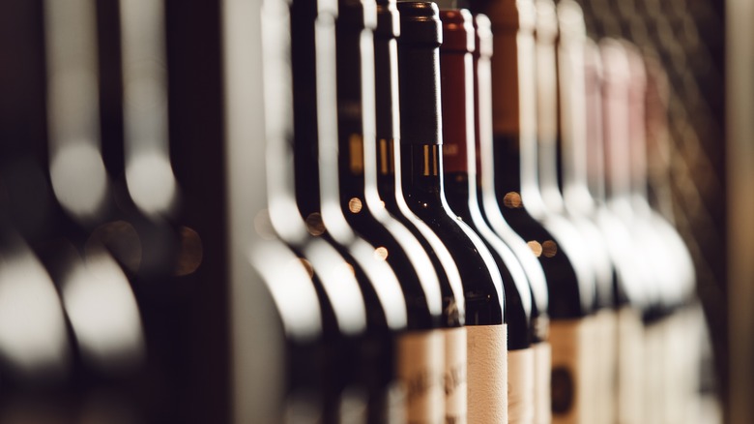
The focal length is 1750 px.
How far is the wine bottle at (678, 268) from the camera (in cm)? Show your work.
Endpoints: (658, 57), (686, 423)
True span ~ 31.8 cm
Span in the image = sqrt((686 - 658)**2 + (423 - 57)**2) = 367 px
Depth = focal length * true span / span in the image = 1750 * 31.8 / 367 = 151.6 cm
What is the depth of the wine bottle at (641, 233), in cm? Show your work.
Endpoints: (612, 38), (665, 423)
True span ~ 28.1 cm
Span in the image = sqrt((665 - 612)**2 + (423 - 38)**2) = 389 px
Depth = focal length * true span / span in the image = 1750 * 28.1 / 389 = 126.4 cm
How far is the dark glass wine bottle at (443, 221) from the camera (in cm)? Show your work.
Endpoints: (398, 2), (496, 423)
True span ~ 19.1 cm
Span in the image = sqrt((496 - 398)**2 + (423 - 2)**2) = 432 px
Depth = focal length * true span / span in the image = 1750 * 19.1 / 432 = 77.4 cm
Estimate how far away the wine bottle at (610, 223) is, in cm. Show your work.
Endpoints: (603, 40), (632, 423)
True span ~ 26.2 cm
Span in the image = sqrt((632 - 603)**2 + (423 - 40)**2) = 384 px
Depth = focal length * true span / span in the image = 1750 * 26.2 / 384 = 119.4 cm
